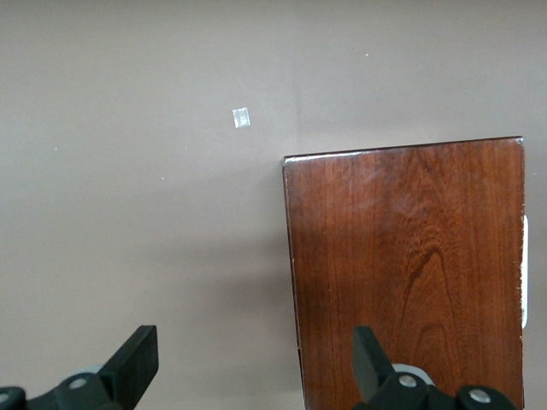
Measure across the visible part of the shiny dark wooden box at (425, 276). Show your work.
Physical span ~ 26.4 cm
Opposite edges: (292, 281), (526, 273)
Span in the image = sqrt((526 - 292)**2 + (281 - 273)**2) = 234 px
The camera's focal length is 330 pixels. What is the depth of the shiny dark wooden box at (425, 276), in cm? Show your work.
Distance from the camera = focal length * physical span / span in the image = 330 * 26.4 / 234 = 37.2 cm
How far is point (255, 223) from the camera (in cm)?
57.0
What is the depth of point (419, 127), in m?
0.552
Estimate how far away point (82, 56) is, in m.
0.533
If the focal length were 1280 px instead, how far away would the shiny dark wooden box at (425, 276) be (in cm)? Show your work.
Distance from the camera = focal length * physical span / span in the image = 1280 * 26.4 / 234 = 144.4 cm
